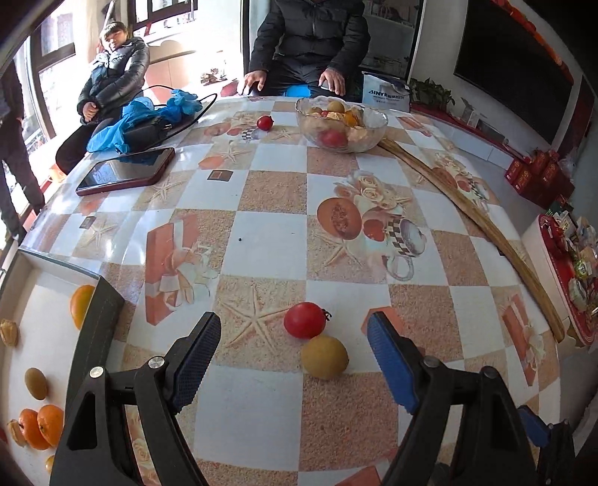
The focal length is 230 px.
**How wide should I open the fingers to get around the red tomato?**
about 24 mm

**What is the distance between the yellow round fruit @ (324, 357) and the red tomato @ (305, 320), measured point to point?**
about 24 mm

